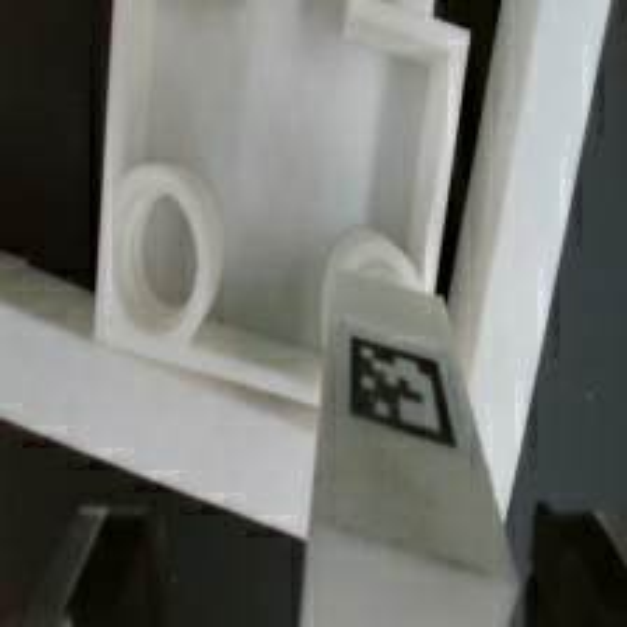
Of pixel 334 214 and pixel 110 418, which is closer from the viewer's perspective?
pixel 110 418

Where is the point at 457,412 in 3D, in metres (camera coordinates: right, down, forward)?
(0.029, 0.012, 0.091)

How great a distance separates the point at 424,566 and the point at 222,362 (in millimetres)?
89

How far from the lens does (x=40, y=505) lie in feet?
0.564

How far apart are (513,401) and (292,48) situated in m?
0.101

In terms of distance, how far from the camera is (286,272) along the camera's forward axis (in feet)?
0.543

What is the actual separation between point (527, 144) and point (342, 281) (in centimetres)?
6.5

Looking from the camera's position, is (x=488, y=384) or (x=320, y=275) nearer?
(x=488, y=384)

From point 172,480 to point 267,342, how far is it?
4.2 cm

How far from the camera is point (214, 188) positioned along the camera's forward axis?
0.161 metres

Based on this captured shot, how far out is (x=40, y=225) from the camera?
0.528 feet

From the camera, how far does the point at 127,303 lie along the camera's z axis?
0.459 ft

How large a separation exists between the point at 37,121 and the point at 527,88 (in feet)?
0.540

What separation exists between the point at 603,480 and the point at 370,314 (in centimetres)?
13.1

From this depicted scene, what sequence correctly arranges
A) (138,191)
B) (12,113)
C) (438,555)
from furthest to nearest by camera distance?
1. (12,113)
2. (138,191)
3. (438,555)

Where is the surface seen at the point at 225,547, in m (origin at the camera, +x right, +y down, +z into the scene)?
(-0.037, 0.054, 0.177)

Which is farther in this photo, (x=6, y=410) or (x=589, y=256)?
(x=589, y=256)

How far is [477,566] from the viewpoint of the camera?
66 mm

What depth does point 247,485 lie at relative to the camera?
14.3cm

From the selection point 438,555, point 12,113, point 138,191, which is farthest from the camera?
point 12,113

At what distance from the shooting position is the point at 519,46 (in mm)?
142

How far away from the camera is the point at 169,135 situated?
6.23 inches

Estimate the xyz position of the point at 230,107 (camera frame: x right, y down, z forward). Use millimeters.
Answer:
(-31, -40, 159)
